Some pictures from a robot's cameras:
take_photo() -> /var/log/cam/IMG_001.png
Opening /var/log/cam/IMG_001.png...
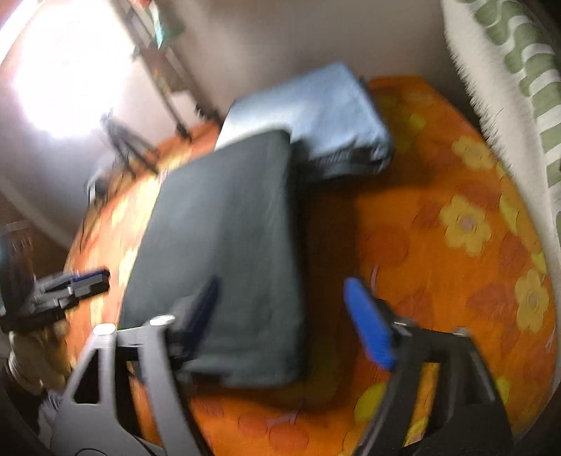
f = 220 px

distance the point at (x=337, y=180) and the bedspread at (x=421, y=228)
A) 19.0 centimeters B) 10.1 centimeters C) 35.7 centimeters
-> B
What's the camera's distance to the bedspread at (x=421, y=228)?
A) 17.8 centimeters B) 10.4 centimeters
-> A
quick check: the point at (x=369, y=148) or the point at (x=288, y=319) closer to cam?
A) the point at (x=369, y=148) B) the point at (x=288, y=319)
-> B
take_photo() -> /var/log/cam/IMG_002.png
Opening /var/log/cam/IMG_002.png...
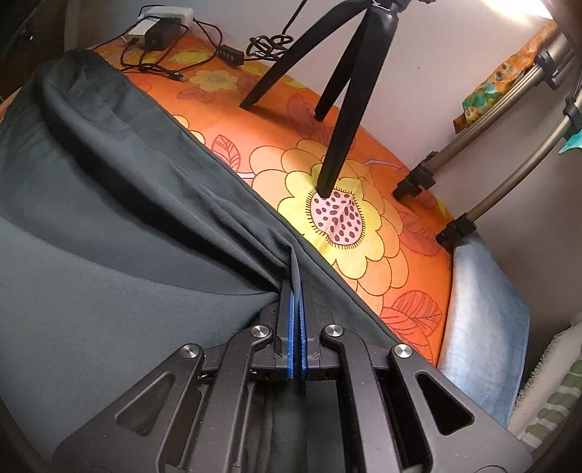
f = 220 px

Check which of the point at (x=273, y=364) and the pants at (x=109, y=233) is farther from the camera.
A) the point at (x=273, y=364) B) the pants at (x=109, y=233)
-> B
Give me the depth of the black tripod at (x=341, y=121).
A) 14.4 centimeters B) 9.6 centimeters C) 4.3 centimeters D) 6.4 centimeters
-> A
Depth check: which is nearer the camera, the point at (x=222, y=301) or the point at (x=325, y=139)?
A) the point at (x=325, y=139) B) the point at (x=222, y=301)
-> B
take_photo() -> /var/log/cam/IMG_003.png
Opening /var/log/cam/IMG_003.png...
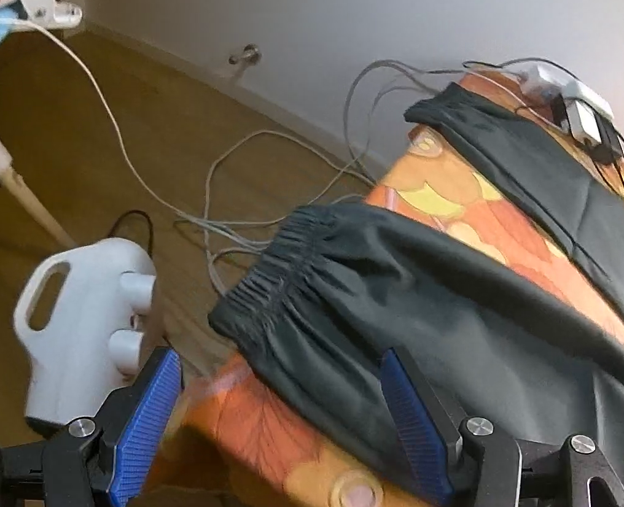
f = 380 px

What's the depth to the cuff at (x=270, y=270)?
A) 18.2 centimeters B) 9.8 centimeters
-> A
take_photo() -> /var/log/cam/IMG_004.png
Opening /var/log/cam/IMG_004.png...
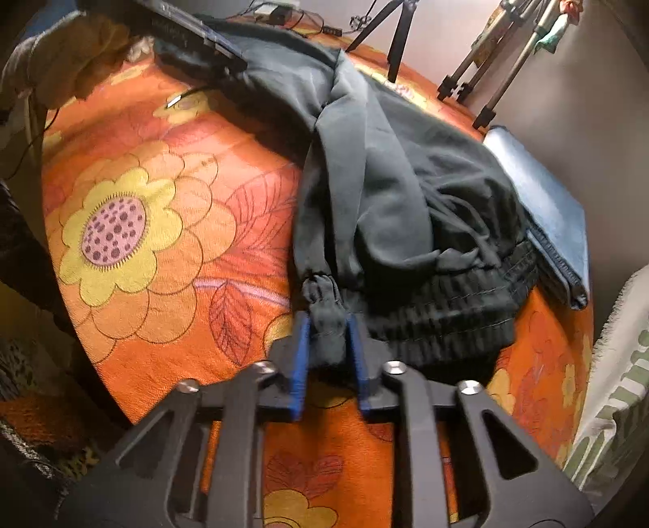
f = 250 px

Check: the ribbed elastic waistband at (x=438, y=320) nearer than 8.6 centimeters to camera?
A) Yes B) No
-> B
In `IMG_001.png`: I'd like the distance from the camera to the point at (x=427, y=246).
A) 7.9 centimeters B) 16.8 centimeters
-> B
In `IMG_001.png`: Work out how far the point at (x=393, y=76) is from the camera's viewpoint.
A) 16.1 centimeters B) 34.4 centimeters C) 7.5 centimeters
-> B
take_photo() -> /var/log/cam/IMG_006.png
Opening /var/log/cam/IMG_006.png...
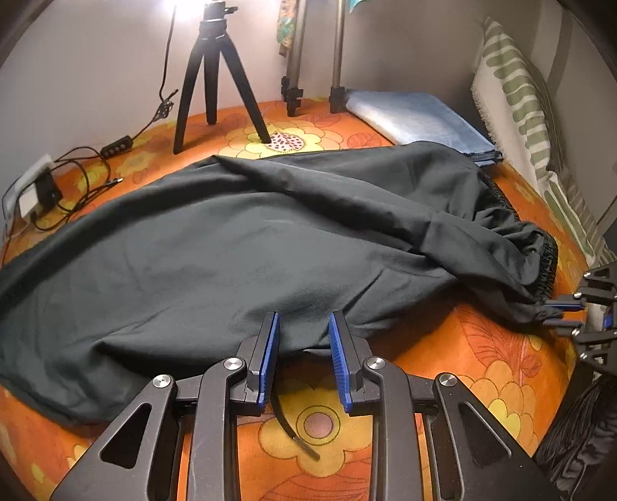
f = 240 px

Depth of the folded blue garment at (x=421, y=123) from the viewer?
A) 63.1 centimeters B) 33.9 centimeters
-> B
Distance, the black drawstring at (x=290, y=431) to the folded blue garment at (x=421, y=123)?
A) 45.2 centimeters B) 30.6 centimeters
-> A
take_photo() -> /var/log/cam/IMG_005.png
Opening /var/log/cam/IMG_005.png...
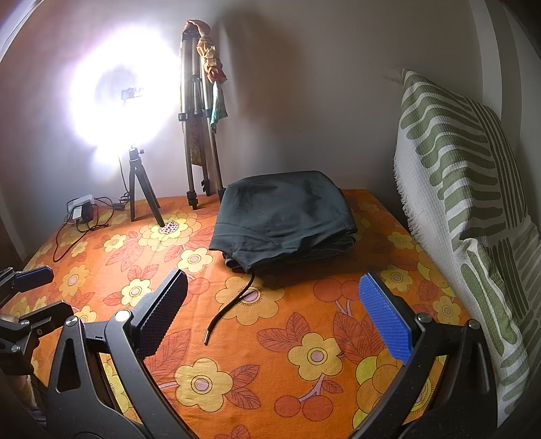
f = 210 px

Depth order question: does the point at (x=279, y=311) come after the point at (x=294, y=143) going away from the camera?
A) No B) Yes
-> A
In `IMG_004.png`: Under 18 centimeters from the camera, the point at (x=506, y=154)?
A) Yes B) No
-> B
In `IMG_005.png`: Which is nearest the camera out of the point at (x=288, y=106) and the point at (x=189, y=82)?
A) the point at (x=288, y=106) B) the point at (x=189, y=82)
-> B
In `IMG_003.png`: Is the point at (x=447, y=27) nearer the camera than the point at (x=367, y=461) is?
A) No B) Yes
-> A
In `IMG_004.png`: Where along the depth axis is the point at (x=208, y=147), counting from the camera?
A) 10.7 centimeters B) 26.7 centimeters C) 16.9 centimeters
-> C
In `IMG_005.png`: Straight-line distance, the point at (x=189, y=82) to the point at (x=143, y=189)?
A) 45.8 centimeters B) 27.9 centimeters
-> B
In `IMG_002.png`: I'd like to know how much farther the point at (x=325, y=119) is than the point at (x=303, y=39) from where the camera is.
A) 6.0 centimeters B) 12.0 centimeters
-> B
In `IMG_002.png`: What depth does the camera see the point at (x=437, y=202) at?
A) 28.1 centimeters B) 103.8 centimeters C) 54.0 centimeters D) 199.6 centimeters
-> A
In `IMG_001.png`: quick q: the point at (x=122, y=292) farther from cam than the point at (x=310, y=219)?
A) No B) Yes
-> B
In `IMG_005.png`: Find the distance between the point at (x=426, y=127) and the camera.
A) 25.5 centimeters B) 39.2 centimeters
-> B
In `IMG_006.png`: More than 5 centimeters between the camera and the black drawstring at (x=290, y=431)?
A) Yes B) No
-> A
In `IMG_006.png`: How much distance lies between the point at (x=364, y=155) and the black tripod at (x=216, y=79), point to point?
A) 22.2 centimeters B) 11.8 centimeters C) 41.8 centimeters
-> A
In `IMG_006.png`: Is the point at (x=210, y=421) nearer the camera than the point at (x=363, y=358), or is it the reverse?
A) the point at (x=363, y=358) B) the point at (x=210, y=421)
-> B
